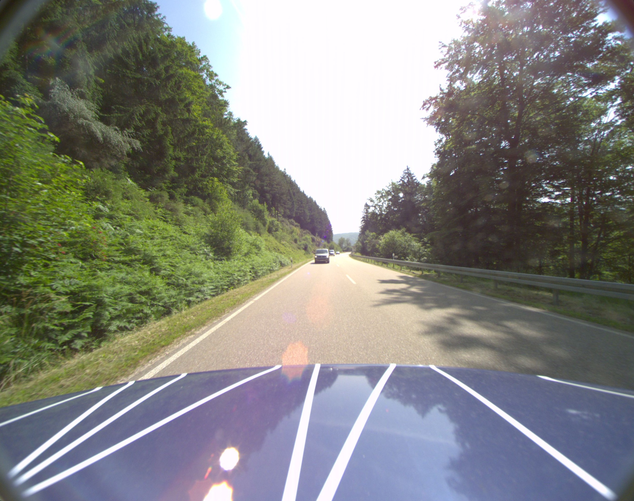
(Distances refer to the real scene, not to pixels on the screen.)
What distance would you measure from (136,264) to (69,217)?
2111 millimetres

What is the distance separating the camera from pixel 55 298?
163 inches

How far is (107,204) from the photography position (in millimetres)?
8852

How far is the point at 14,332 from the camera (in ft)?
11.9

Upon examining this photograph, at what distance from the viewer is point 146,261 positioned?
25.1ft

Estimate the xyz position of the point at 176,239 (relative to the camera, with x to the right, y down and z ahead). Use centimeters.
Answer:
(-743, -72, 1168)

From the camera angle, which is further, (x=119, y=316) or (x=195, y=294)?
(x=195, y=294)

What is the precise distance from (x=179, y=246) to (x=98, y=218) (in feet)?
14.5

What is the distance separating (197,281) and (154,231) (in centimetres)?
383

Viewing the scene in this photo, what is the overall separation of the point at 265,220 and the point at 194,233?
92.1ft

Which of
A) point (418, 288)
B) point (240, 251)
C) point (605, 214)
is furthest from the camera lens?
point (605, 214)

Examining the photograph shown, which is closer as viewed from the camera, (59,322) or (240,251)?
(59,322)

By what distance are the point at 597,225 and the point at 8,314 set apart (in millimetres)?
51103

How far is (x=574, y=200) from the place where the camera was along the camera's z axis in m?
31.8

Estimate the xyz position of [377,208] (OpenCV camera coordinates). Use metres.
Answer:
(19.91, -14.79, 74.67)

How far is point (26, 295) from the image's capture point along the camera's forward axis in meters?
3.84

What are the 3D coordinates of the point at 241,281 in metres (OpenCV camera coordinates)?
(-4.21, 1.55, 12.26)

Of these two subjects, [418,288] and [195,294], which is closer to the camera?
[195,294]

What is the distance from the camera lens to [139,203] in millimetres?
11929

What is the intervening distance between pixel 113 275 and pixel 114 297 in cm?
213

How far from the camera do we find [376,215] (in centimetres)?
7242

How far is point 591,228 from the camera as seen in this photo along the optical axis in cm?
3167

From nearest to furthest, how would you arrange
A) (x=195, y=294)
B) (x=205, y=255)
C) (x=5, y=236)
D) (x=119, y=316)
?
(x=5, y=236), (x=119, y=316), (x=195, y=294), (x=205, y=255)
